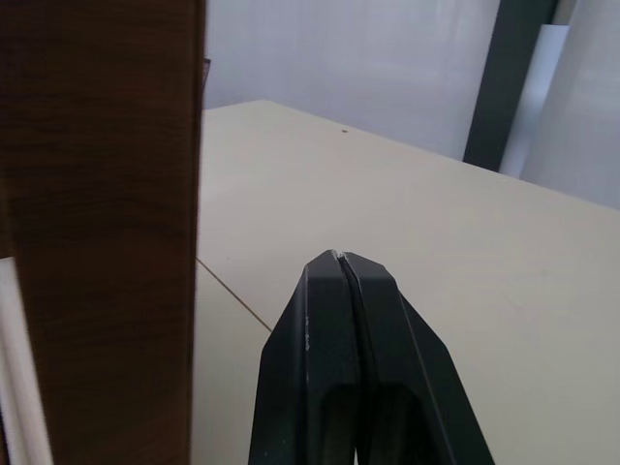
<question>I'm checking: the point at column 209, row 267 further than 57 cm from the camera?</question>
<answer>No</answer>
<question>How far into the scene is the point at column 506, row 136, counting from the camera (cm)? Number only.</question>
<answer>65.4</answer>
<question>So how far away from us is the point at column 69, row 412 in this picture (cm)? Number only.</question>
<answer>7.3</answer>
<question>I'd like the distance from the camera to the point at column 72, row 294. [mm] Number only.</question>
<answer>65</answer>
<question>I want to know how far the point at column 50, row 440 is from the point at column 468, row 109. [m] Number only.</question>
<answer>0.774</answer>
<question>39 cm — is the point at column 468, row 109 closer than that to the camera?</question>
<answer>No</answer>
